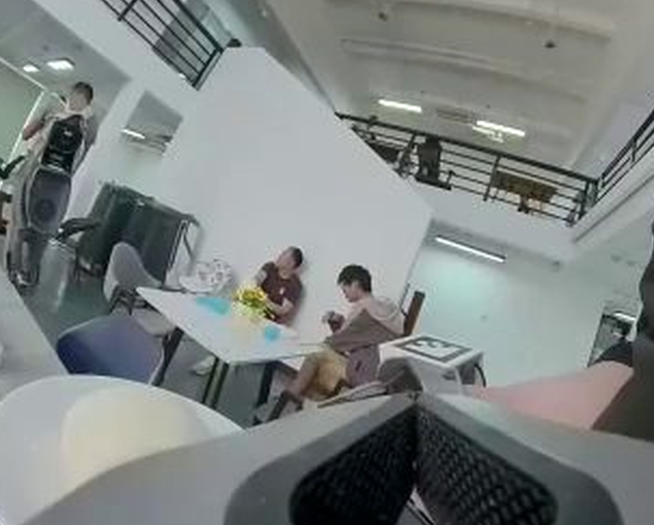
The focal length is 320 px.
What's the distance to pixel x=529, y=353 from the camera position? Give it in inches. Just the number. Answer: 159.8
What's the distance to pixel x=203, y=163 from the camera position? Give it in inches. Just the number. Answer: 152.8
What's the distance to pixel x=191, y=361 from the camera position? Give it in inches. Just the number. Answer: 110.6
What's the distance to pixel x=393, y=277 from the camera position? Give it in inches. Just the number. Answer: 112.2
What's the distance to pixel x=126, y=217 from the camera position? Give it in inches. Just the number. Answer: 132.5
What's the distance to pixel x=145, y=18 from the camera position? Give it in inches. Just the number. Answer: 137.8
